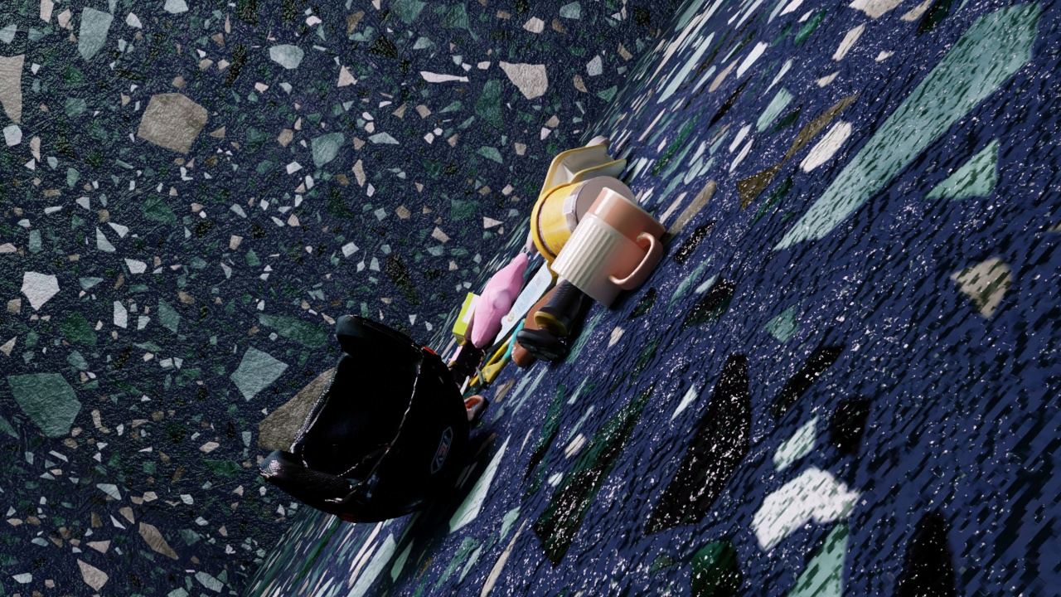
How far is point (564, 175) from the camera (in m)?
1.463
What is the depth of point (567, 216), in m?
0.942
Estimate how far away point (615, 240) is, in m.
0.774
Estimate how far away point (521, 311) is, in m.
1.253
